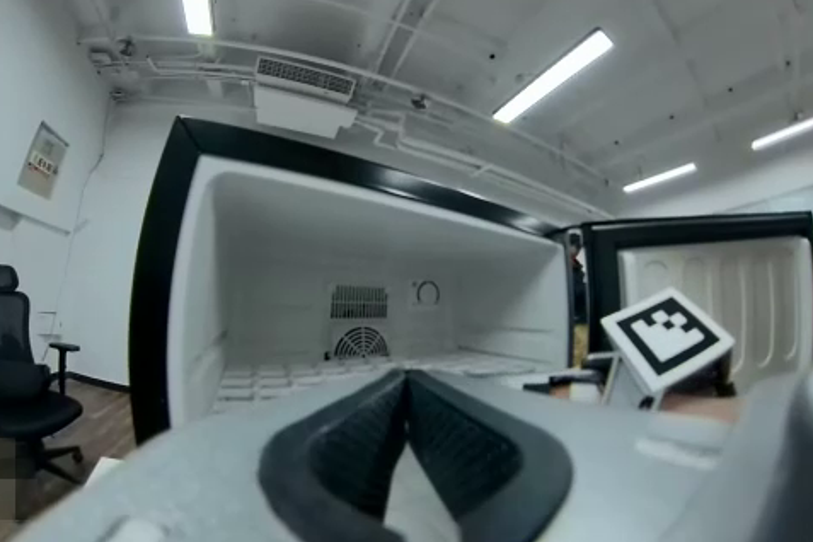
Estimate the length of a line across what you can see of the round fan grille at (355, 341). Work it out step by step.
True size ≈ 6.9 cm
Endpoints: (335, 343), (383, 340)
Size in pixels = √((383 - 335)² + (343 - 340)²) = 48 px
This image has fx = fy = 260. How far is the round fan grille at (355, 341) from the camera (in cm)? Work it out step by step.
Depth = focal length · true size / size in pixels = 260 · 6.9 / 48 = 37.4 cm
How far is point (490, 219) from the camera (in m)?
0.225
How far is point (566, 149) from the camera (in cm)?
361.3
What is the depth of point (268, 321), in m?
0.295
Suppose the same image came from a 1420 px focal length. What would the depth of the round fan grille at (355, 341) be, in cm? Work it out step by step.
Depth = focal length · true size / size in pixels = 1420 · 6.9 / 48 = 204.1 cm
